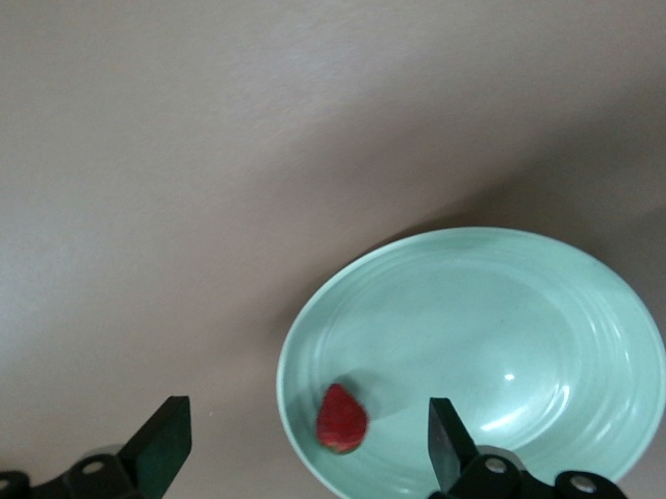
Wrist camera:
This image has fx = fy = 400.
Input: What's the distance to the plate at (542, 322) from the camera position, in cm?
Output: Maybe 21.1 cm.
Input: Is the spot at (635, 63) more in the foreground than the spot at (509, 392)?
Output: yes
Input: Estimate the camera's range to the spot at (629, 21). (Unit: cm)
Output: It's roughly 16.5 cm from the lens.
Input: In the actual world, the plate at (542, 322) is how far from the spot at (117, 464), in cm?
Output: My estimate is 19.8 cm.
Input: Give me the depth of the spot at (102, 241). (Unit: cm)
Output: 22.8 cm.
